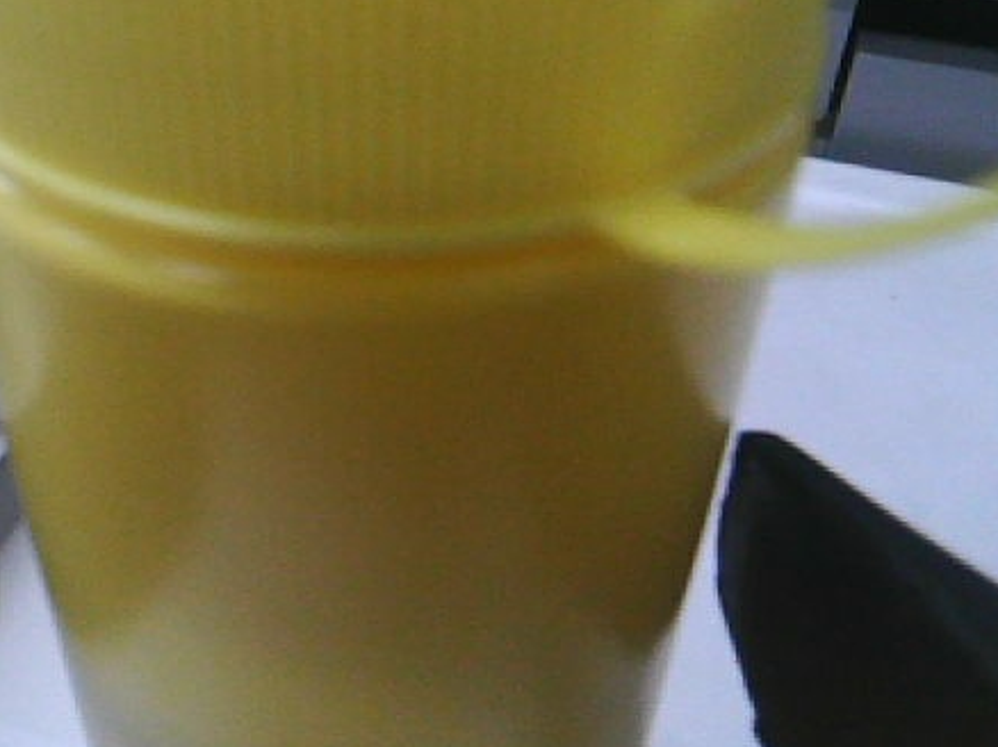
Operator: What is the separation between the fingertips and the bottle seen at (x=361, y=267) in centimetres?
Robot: 5.4 cm
